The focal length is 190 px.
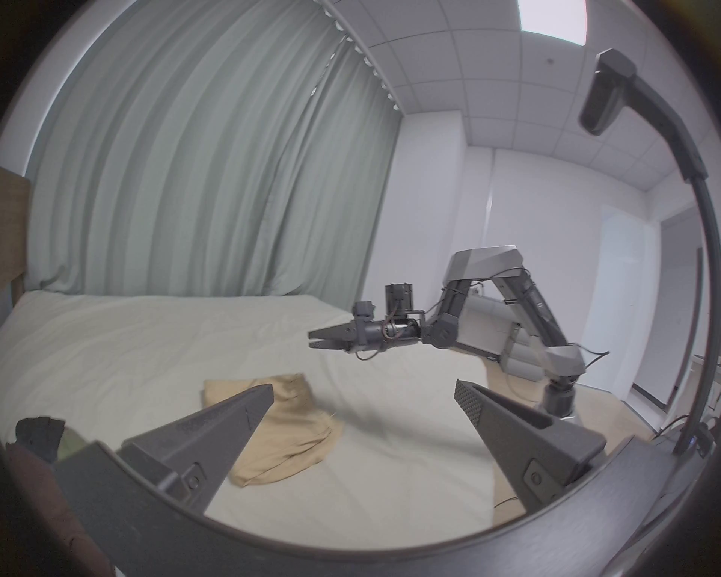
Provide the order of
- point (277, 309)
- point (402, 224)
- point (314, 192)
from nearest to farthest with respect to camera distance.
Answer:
point (277, 309) → point (314, 192) → point (402, 224)

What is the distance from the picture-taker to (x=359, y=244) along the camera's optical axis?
2087mm

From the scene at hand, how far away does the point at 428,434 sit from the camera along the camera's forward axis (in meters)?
0.413

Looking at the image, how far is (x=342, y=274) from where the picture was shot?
6.594ft

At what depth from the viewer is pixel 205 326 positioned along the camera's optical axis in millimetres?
651

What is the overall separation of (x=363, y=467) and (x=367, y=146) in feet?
7.571

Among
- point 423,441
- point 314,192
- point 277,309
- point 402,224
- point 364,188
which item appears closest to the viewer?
point 423,441

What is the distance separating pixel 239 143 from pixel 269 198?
0.400 metres

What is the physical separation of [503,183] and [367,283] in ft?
7.925

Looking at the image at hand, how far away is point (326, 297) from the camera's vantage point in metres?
1.935

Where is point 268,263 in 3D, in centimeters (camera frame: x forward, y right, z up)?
(129.6, -64.8, 18.5)

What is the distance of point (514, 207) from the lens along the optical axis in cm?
212.8

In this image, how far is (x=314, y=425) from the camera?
34.0cm

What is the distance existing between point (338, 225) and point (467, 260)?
1.548 meters

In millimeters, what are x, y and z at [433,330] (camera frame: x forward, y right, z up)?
(351, 139, -77)

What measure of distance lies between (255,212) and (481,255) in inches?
50.85

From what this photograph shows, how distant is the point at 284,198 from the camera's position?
1.217 metres

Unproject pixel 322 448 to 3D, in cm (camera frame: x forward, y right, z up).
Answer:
(30.9, -7.2, -30.8)

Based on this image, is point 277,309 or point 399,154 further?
point 399,154

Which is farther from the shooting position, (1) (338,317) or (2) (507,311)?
(2) (507,311)

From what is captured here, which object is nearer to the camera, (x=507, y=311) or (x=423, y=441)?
(x=423, y=441)

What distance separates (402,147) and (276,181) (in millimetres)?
1832

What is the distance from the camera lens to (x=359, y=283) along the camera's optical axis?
2275 mm
